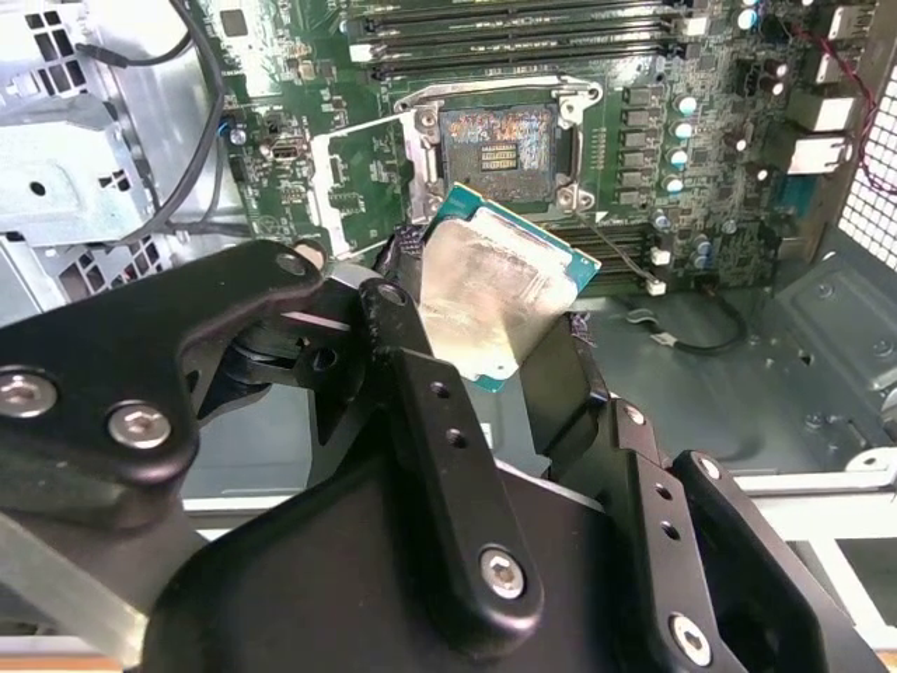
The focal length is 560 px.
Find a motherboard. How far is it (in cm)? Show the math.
Pixel: (667, 133)
Edge pixels: (229, 147), (851, 147)
Apparent size = 851 - 229 = 622 px
Physical size ≈ 30.4 cm
Distance = focal length * physical size / apparent size = 560 * 30.4 / 622 = 27.4 cm
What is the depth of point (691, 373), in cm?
28.4
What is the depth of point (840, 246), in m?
0.269
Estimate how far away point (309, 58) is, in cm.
26.5
